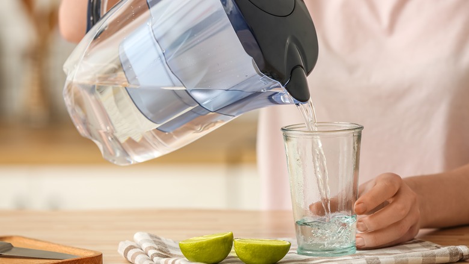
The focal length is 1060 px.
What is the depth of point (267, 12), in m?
0.994
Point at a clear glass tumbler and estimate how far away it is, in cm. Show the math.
Location: (323, 185)
Opposite edges: (322, 122), (326, 255)
Span in the image = √((326 − 322)² + (255 − 122)²) = 133 px
Physical span ≈ 13.5 cm
Depth = focal length × physical span ÷ span in the image = 1060 × 13.5 ÷ 133 = 107.6 cm
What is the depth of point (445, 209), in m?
1.236
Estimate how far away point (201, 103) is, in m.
1.099
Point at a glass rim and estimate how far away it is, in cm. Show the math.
Location: (328, 131)
Opposite edges: (281, 129), (362, 127)
Span in the image = √((362 − 281)² + (129 − 127)²) = 81 px
Physical span ≈ 8.4 cm
Depth = focal length × physical span ÷ span in the image = 1060 × 8.4 ÷ 81 = 109.9 cm
